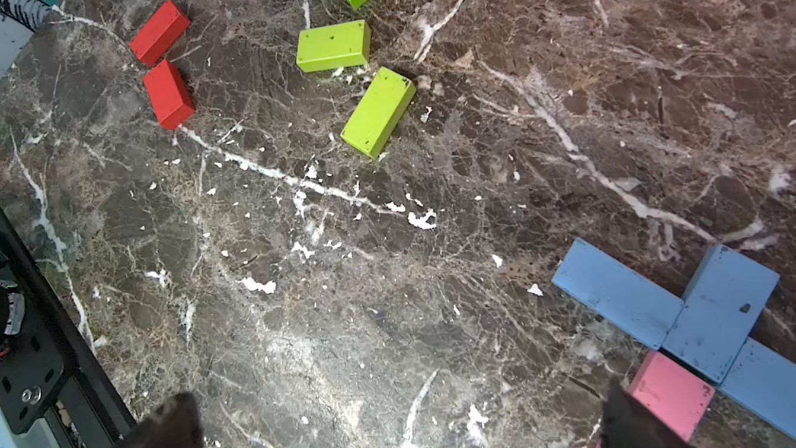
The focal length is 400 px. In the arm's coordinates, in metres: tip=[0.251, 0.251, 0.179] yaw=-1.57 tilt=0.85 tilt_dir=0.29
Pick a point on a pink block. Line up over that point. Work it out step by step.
Pink block: pixel (669, 390)
Where the gripper would land: (480, 365)
Gap right in the picture ≈ 0.097 m
Gap up in the picture ≈ -0.007 m
Picture right, in the arm's axes = (cos(yaw), sin(yaw)) = (cos(-1.57), sin(-1.57)) = (0.001, -1.000)
Picture up, in the arm's axes = (-sin(yaw), cos(yaw)) = (1.000, 0.001)
Move = gap right × picture right + gap up × picture up = 0.097 × (0.001, -1.000) + (-0.007) × (1.000, 0.001) = (-0.007, -0.097) m
Target = tip + move = (0.251, 0.251) + (-0.007, -0.097) = (0.244, 0.154) m
Distance to move = √((-0.007)² + (-0.097)²) = 0.097 m
Lined up before moving (within 0.02 m)? 0.097 ≥ 0.02, so no
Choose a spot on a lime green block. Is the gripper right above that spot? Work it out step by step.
Lime green block: pixel (388, 95)
Where the gripper would land: (480, 365)
Gap right in the picture ≈ -0.055 m
Gap up in the picture ≈ 0.173 m
Picture right, in the arm's axes = (cos(yaw), sin(yaw)) = (cos(-1.57), sin(-1.57)) = (0.001, -1.000)
Picture up, in the arm's axes = (-sin(yaw), cos(yaw)) = (1.000, 0.001)
Move = gap right × picture right + gap up × picture up = -0.055 × (0.001, -1.000) + 0.173 × (1.000, 0.001) = (0.173, 0.055) m
Target = tip + move = (0.251, 0.251) + (0.173, 0.055) = (0.424, 0.306) m
Distance to move = √(0.173² + 0.055²) = 0.182 m
Lined up (within 0.02 m)? 0.182 ≥ 0.02, so no
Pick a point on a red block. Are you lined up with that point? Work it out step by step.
Red block: pixel (159, 34)
Where the gripper would land: (480, 365)
Gap right in the picture ≈ -0.298 m
Gap up in the picture ≈ 0.279 m
Picture right, in the arm's axes = (cos(yaw), sin(yaw)) = (cos(-1.57), sin(-1.57)) = (0.001, -1.000)
Picture up, in the arm's axes = (-sin(yaw), cos(yaw)) = (1.000, 0.001)
Move = gap right × picture right + gap up × picture up = -0.298 × (0.001, -1.000) + 0.279 × (1.000, 0.001) = (0.279, 0.298) m
Target = tip + move = (0.251, 0.251) + (0.279, 0.298) = (0.530, 0.549) m
Distance to move = √(0.279² + 0.298²) = 0.408 m
Lined up (within 0.02 m)? 0.408 ≥ 0.02, so no
